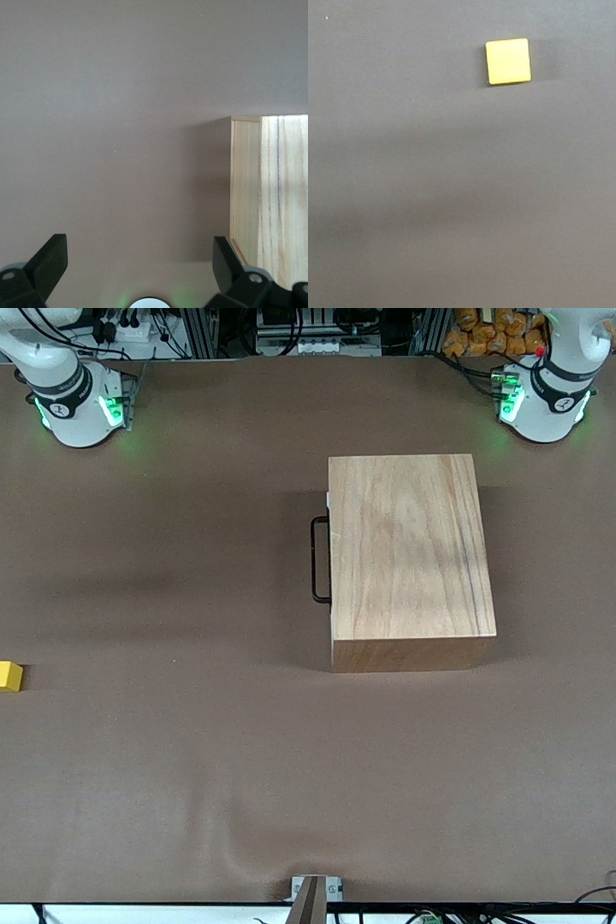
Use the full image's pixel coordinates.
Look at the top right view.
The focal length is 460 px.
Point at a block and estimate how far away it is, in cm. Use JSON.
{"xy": [508, 63], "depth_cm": 55.7}
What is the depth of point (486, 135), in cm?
61.5
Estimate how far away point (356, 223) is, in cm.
64.1
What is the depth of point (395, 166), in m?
0.62
